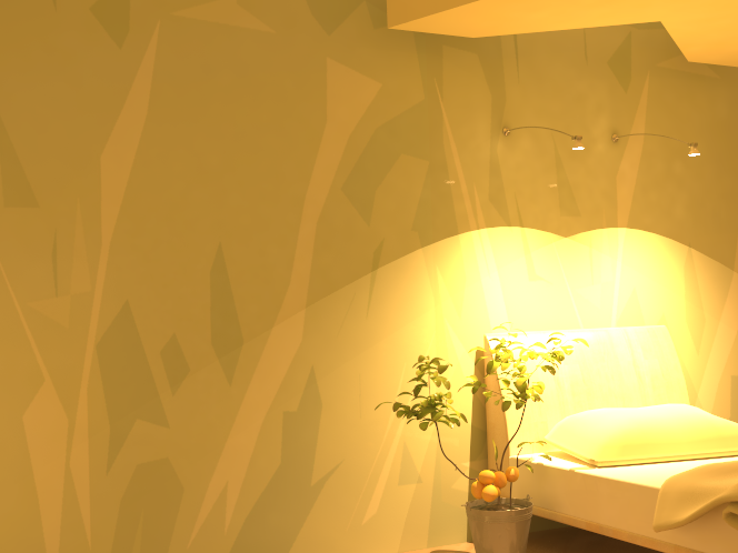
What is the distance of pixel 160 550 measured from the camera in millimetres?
3655

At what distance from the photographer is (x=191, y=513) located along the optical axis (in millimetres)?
3713

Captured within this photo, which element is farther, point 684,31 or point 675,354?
point 675,354

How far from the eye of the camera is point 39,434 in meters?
3.49

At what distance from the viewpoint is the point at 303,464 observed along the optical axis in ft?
12.9

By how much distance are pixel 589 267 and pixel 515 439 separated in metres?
0.96

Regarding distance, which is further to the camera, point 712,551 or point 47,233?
point 47,233

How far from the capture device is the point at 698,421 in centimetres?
393

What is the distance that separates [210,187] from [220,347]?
617mm

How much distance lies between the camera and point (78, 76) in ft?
11.8

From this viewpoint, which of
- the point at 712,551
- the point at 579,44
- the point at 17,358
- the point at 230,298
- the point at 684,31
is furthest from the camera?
the point at 579,44

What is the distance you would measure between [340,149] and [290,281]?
1.94 ft

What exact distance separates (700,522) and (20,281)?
243 centimetres

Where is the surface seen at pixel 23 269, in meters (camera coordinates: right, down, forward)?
(-1.22, -0.03, 3.49)

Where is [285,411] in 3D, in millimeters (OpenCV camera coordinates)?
(-331, 534, 3895)

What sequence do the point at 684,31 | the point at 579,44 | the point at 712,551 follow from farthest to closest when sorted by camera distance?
1. the point at 579,44
2. the point at 684,31
3. the point at 712,551

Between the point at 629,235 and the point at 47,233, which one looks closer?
the point at 47,233

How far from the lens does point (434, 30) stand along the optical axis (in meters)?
4.06

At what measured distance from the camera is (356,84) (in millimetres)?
4099

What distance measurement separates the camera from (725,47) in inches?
176

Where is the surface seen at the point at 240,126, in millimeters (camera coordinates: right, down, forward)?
(-503, -590, 3870)

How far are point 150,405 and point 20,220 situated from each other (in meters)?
0.82

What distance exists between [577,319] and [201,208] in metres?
1.83
